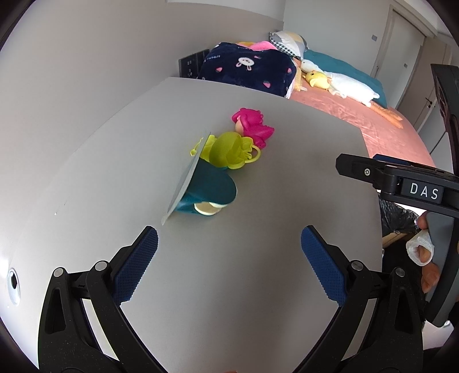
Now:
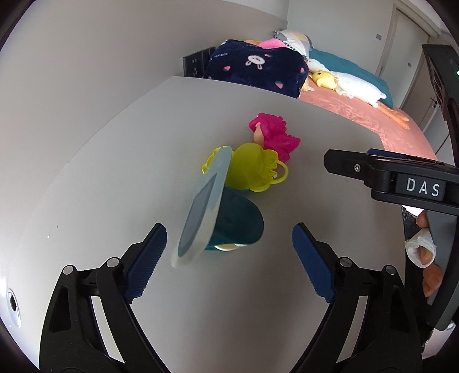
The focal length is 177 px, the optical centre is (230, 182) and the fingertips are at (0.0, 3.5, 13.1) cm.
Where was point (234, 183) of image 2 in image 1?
[216, 162]
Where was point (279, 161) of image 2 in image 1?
[254, 145]
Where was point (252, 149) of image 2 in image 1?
[231, 136]
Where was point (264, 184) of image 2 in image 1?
[239, 162]
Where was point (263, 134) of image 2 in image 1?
[242, 125]
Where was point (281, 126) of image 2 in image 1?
[259, 118]
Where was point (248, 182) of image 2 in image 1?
[227, 161]
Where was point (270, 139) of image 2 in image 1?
[248, 129]
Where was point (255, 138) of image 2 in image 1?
[236, 128]
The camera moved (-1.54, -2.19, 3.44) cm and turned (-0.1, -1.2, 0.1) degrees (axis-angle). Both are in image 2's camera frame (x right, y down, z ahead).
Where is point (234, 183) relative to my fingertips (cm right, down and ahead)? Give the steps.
Same point in image 1: (216, 162)
Lens distortion: small
With the camera's turn undone = (216, 162) rotated by (0.1, 1.2, -0.1) degrees = (220, 162)
Parallax in y = 162 - 183 = -21 px
Pixels from centre = 162 - 182 = -20 px
Depth = (focal length * move down - pixels from centre * move ahead) / parallax = (177 * (-2.19) - (-20) * 3.44) / (-21) = (-387.63 - (-68.8)) / (-21) = -318.83 / (-21) = 15.2 cm
Right of the camera = (x - centre x) * depth / focal length = (234 - 230) * 15.2 / 177 = 0.3 cm
Down from the camera = (y - centre y) * depth / focal length = (183 - 182) * 15.2 / 177 = 0.1 cm
Offset = (right, down, depth) - fingertips = (0.3, 0.1, 15.2) - (0.0, 3.5, 13.1) = (0.3, -3.4, 2.1) cm
If I closed now, would that point be between the fingertips? no
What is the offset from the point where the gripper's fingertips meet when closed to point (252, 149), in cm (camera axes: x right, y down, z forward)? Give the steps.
Same point in image 1: (231, 136)
Lens distortion: small
With the camera's turn undone = (231, 136) rotated by (0.1, 1.2, -0.1) degrees = (235, 136)
Parallax in x = 235 - 252 = -17 px
Pixels from centre = 235 - 230 = 5 px
Depth = (focal length * move right - pixels from centre * move ahead) / parallax = (177 * (-1.54) - 5 * 3.44) / (-17) = (-272.58 - 17.2) / (-17) = -289.78 / (-17) = 17.0 cm
Right of the camera = (x - centre x) * depth / focal length = (252 - 230) * 17.0 / 177 = 2.1 cm
Down from the camera = (y - centre y) * depth / focal length = (149 - 182) * 17.0 / 177 = -3.2 cm
Offset = (right, down, depth) - fingertips = (2.1, -3.2, 17.0) - (0.0, 3.5, 13.1) = (2.1, -6.7, 3.9) cm
If I closed now, would that point be between the fingertips? no
